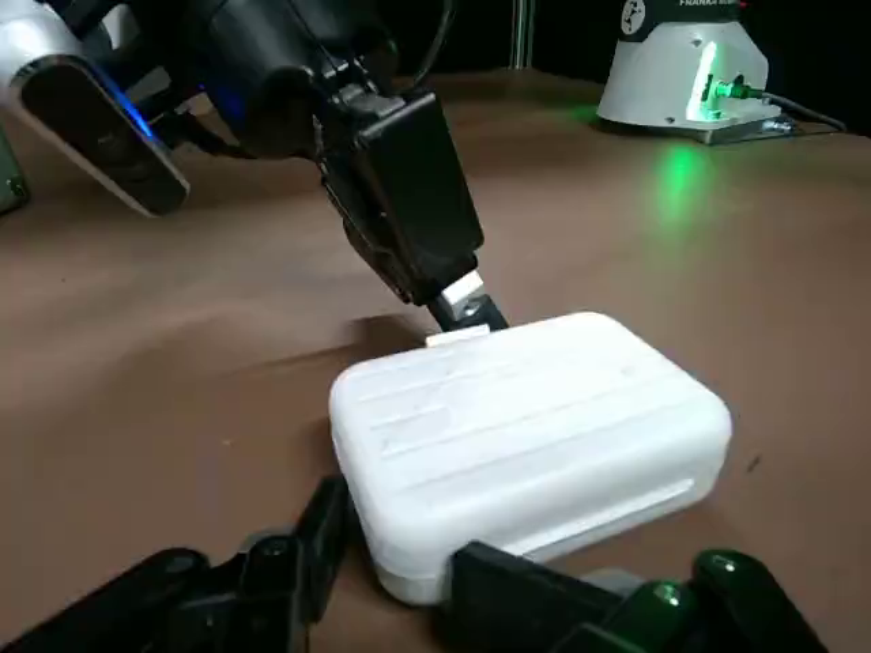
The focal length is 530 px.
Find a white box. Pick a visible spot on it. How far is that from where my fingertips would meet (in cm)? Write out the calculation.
Where the fingertips would meet: pixel (409, 505), depth ≈ 15.6 cm
White box: pixel (534, 441), depth ≈ 13.4 cm
Ahead = object depth − fingertip depth = 13.4 − 15.6 = -2.2 cm
Right of the fingertips ≈ 3.3 cm
Down from the fingertips ≈ -2.3 cm
Total distance = √(ahead² + right² + down²) = √((-2.2)² + 3.3² + (-2.3)²) = 4.6 cm
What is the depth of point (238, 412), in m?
0.21
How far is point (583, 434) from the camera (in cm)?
13.6
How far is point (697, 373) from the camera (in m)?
0.23
